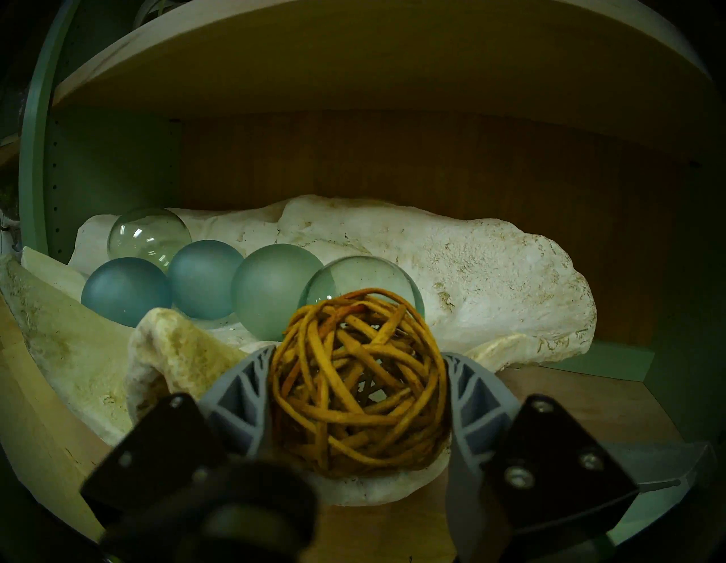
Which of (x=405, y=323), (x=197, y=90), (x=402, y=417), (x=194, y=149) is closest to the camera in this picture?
(x=402, y=417)

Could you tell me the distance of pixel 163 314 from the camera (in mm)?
89

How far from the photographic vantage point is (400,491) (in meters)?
0.119

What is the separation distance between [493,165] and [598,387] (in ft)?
1.140

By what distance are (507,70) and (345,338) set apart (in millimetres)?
251

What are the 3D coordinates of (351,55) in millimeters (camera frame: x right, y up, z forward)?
(-6, 186, 207)

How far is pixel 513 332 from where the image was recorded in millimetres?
166

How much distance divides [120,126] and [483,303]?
57.3cm

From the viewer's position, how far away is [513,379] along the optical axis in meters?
0.354

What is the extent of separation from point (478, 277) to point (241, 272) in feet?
0.693

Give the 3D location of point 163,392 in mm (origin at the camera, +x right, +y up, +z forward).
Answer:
(-80, -47, 102)

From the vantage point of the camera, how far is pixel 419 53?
7.56 inches

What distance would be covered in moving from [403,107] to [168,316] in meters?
0.387

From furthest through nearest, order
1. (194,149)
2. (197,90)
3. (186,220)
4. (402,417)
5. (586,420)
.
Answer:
(194,149) → (186,220) → (197,90) → (586,420) → (402,417)

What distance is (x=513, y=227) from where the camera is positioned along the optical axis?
207 millimetres

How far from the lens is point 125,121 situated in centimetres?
37.1

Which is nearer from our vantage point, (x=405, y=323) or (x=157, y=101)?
(x=405, y=323)

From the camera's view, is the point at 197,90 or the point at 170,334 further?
the point at 197,90

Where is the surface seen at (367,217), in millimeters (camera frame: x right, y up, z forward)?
(10, 66, 292)

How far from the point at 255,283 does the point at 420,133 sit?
11.88 inches

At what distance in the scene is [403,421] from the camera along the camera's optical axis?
3.29 inches

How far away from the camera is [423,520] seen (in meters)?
0.177

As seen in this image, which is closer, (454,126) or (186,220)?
(454,126)
